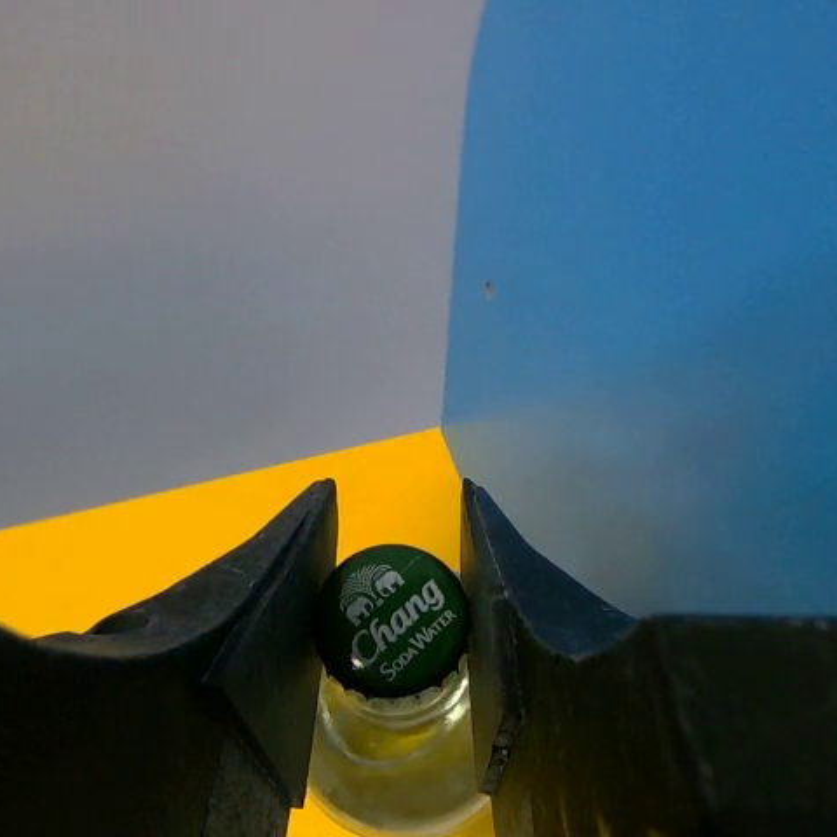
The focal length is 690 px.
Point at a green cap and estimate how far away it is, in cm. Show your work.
Position in the image: (391, 609)
Endpoints: (392, 544), (392, 696)
Apparent size = 696 − 544 = 152 px
True size ≈ 2.5 cm
Depth = focal length × true size / apparent size = 690 × 2.5 / 152 = 11.3 cm
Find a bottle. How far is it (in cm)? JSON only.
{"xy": [379, 675], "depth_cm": 10.6}
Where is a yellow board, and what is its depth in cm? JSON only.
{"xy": [46, 576], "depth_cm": 29.6}
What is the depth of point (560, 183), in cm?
16.1
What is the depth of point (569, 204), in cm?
15.9
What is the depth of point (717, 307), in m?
0.12
